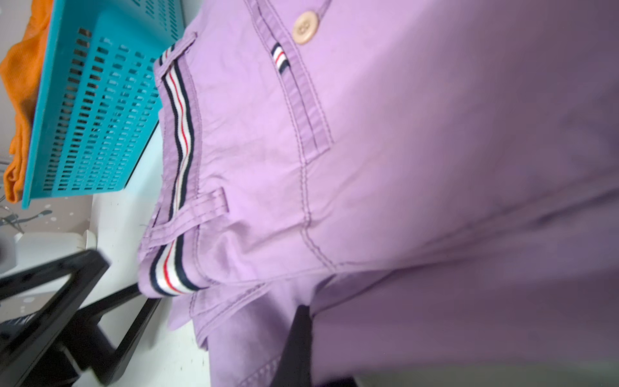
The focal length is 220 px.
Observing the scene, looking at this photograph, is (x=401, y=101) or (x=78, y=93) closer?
(x=401, y=101)

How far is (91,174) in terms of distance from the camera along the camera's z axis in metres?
0.300

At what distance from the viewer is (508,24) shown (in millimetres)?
63

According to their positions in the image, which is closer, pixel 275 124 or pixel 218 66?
pixel 275 124

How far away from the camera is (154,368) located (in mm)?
198

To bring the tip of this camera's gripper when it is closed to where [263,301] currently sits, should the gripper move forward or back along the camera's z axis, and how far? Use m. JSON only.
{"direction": "forward", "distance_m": 0.019}

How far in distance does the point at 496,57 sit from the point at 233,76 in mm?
140

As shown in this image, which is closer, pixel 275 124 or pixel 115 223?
pixel 275 124

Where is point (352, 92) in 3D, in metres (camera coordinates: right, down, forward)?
(0.018, -0.038, 0.088)

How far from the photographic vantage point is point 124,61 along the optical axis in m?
0.220

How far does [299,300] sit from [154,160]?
0.298 meters

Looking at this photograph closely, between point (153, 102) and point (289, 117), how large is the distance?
262 mm

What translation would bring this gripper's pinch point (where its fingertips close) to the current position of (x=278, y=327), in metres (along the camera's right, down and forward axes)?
(-0.016, 0.014, 0.015)

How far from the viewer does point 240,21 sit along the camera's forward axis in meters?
0.147

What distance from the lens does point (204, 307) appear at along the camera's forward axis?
0.425 feet

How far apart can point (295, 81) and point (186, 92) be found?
0.124 metres

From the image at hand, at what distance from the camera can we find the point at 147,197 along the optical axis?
0.296m

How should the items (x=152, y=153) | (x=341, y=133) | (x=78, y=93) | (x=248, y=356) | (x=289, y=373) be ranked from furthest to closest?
(x=152, y=153) > (x=78, y=93) > (x=248, y=356) > (x=341, y=133) > (x=289, y=373)

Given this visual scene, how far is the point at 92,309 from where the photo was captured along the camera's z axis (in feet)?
0.589

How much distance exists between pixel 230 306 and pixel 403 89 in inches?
5.14

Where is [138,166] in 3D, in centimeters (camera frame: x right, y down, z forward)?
(-27.1, -3.7, 34.4)

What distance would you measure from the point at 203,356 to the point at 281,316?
3.51 inches

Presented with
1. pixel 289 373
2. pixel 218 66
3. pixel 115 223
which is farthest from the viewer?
pixel 115 223

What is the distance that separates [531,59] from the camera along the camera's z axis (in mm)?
60

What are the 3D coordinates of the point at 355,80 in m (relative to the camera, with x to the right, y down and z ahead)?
(0.019, -0.042, 0.088)

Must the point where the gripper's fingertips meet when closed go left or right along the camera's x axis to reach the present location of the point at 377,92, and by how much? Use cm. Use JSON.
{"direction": "right", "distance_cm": 2.5}

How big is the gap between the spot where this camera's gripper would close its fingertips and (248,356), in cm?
4.6
